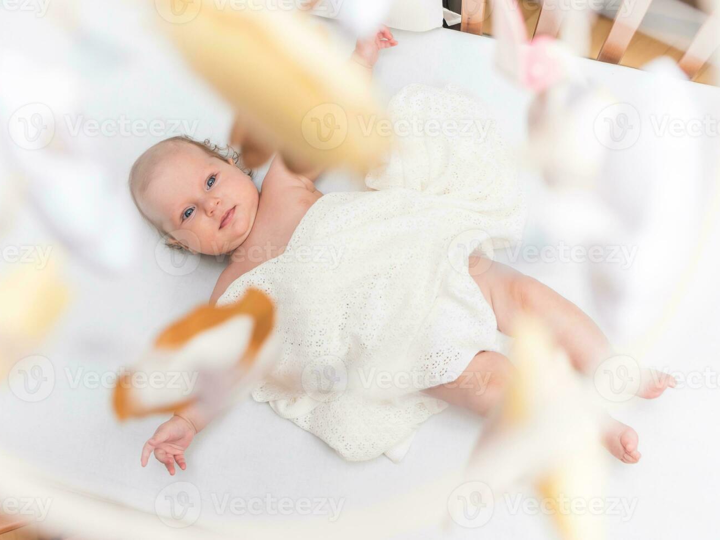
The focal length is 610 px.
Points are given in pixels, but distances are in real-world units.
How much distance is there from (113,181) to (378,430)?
0.59 meters

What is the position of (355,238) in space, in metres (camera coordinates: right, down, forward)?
(-0.01, -0.05, 0.88)

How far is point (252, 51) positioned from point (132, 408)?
611 millimetres

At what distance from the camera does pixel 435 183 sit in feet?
3.05

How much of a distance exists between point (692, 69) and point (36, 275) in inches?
43.5

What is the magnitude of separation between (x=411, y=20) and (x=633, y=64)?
546 mm

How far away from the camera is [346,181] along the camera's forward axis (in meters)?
1.01

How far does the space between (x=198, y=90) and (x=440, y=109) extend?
0.42 metres

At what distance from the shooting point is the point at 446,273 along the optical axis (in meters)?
0.84

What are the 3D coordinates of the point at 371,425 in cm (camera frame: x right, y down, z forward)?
(2, 21, 83)

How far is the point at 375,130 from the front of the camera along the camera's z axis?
0.99 m

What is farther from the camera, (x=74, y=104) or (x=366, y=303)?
(x=74, y=104)

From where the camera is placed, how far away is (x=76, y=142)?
1.02m

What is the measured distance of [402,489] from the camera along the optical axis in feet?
2.73

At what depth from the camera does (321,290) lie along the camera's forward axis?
0.86m

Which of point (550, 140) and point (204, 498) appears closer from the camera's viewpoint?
point (204, 498)

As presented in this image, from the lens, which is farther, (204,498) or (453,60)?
(453,60)

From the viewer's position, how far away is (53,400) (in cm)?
89

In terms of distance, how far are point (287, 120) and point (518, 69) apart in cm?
40

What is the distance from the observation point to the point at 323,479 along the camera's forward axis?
0.85m

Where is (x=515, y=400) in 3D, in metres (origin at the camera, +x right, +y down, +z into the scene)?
(0.21, 0.18, 0.82)
